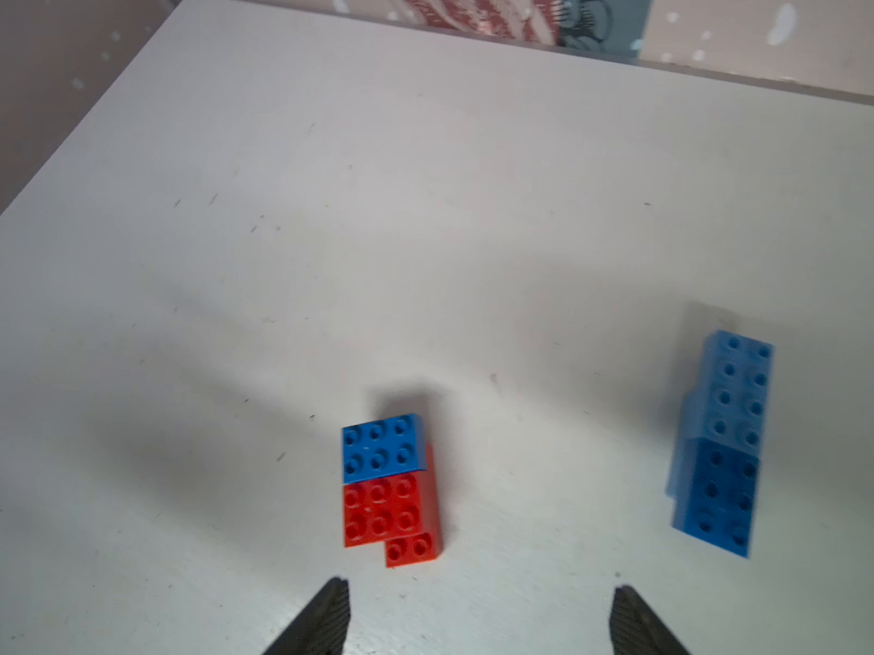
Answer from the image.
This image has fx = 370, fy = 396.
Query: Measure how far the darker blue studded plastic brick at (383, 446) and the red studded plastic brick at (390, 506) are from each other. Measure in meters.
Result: Close to 0.030 m.
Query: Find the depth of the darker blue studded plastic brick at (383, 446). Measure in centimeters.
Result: 21.4 cm.
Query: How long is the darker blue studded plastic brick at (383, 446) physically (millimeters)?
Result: It's 48 mm long.
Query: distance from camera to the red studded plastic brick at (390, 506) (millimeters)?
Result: 205 mm.
